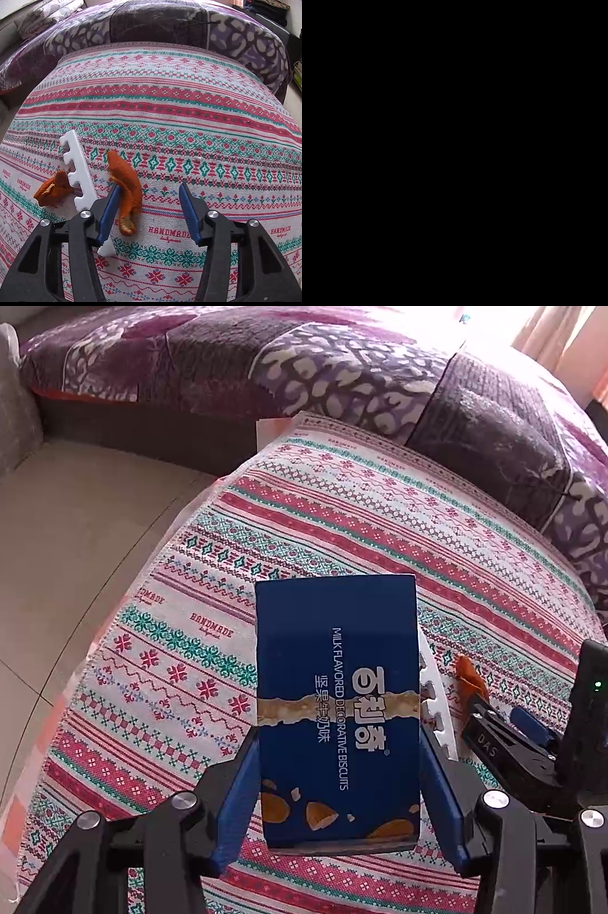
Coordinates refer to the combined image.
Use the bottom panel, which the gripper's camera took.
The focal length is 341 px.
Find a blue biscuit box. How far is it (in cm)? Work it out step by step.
Location: (339, 710)
Edges: (257, 719), (419, 713)
Span in pixels = √((419 − 257)² + (719 − 713)²) = 162 px
Actual span ≈ 5.1 cm
Depth = focal length × actual span / span in pixels = 341 × 5.1 / 162 = 10.7 cm
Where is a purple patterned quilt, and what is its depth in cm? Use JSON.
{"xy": [324, 373], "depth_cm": 39.1}
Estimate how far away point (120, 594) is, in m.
0.52
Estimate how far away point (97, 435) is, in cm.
59.1
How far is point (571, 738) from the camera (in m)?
0.14
